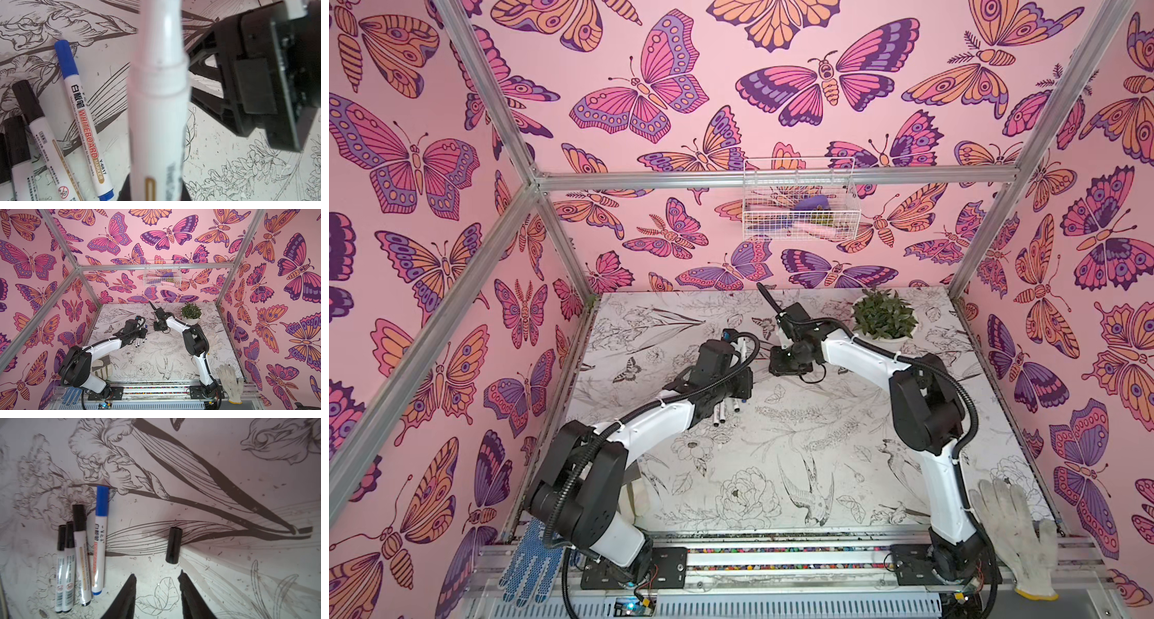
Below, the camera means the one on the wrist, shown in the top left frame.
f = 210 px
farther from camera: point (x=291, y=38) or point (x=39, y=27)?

point (x=39, y=27)

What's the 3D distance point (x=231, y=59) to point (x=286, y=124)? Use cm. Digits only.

3.8

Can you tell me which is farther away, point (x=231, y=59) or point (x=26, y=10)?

point (x=26, y=10)

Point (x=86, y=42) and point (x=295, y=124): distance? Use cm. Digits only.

18.9

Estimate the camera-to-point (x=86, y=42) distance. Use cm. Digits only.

21.1

